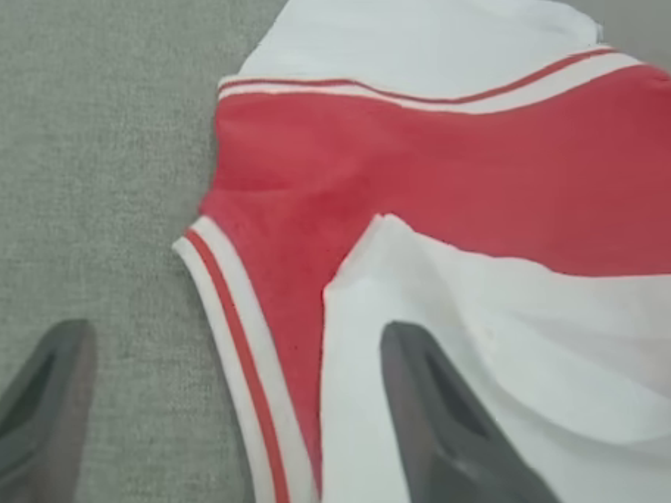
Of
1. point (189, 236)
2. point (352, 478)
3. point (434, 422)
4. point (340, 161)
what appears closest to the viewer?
point (434, 422)

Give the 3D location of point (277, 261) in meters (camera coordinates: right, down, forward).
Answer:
(-0.015, 0.003, 0.192)

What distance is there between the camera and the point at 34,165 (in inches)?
8.04

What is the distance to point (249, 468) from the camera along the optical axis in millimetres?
161

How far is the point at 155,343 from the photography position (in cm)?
17.4

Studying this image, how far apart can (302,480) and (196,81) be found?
14.9 centimetres

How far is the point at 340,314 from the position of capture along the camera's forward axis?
0.613 ft

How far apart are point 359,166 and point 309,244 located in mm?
38

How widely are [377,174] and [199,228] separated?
0.206ft

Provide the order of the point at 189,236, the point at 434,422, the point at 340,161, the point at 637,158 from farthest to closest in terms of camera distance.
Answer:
the point at 637,158
the point at 340,161
the point at 189,236
the point at 434,422

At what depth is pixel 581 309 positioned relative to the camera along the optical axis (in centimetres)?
20.7

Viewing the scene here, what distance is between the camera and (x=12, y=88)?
226 millimetres

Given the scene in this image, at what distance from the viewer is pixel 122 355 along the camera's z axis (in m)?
0.170

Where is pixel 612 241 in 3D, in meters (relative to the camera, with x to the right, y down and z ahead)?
(0.082, -0.002, 0.230)

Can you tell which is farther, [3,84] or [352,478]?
[3,84]

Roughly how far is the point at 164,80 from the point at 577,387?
0.162 meters

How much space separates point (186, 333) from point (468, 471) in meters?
0.111

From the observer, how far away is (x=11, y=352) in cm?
16.3

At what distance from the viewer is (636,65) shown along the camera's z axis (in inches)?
11.40

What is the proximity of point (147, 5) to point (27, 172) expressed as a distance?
10.8 cm

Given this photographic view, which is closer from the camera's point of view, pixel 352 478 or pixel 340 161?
pixel 352 478

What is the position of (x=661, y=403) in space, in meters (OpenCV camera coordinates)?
(0.081, 0.039, 0.190)

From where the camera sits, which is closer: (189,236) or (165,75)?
(189,236)
